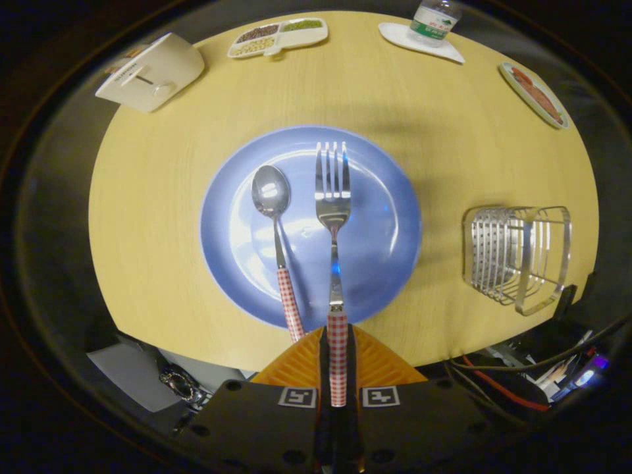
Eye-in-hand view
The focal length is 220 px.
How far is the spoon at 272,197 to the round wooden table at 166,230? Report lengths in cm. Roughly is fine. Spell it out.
Fifteen centimetres

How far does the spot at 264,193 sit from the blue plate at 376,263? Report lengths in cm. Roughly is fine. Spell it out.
Thirteen centimetres

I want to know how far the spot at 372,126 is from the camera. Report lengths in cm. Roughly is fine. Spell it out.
Twenty centimetres

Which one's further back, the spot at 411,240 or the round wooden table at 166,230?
The round wooden table at 166,230

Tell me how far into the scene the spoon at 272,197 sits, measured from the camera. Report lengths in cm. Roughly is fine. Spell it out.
Twenty centimetres

